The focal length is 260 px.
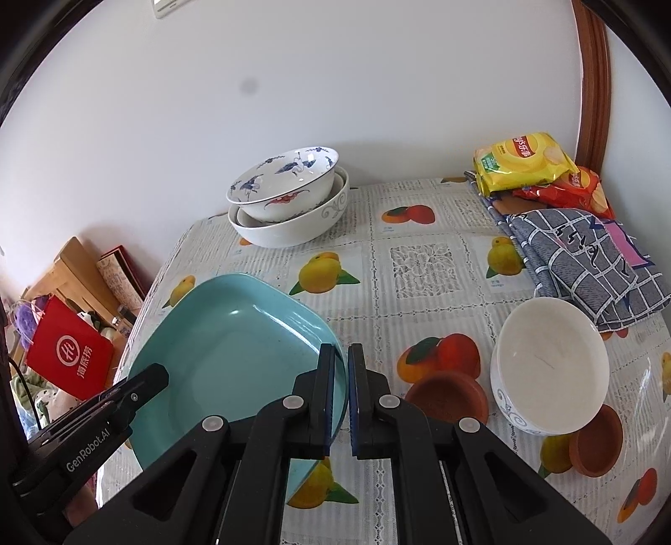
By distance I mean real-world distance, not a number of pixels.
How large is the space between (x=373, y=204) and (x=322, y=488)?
408 millimetres

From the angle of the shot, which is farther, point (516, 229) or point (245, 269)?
point (245, 269)

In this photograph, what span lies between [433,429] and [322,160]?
0.421m

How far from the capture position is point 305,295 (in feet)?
1.046

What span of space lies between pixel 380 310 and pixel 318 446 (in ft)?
0.749

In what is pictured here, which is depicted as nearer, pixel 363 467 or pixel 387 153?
pixel 363 467

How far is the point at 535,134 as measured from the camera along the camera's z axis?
287mm

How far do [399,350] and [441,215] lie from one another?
0.237 meters

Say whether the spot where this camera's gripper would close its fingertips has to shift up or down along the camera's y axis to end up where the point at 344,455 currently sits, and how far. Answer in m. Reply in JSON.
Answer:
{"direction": "down", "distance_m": 0.112}

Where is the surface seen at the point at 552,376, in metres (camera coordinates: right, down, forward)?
(0.214, 0.091, 0.185)

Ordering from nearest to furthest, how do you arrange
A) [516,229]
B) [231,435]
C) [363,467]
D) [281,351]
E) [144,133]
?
[231,435] < [281,351] < [363,467] < [516,229] < [144,133]

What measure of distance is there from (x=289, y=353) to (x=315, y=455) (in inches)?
3.37

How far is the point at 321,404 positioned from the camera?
76 millimetres

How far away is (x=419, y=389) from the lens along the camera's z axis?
19.4 centimetres

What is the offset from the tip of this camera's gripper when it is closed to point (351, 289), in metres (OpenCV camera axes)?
(0.012, -0.033, 0.183)

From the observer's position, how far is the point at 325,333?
0.130 metres

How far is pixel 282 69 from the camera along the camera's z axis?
320 millimetres

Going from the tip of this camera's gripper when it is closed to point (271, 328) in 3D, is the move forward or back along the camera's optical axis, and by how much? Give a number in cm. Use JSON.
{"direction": "forward", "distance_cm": 2.5}

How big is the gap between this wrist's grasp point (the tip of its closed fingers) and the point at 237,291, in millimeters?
86

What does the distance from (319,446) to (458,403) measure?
17.4 cm

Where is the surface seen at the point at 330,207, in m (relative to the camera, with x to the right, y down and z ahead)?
(-0.014, -0.103, 0.328)

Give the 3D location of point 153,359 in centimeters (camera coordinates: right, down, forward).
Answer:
(-13.5, 5.3, 14.5)

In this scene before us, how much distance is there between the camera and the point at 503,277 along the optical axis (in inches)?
10.89

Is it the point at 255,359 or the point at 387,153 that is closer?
the point at 255,359

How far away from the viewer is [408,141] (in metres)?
0.416

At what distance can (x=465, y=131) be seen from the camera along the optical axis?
0.389 meters

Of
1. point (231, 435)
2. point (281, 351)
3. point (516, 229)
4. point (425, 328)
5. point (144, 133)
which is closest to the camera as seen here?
point (231, 435)
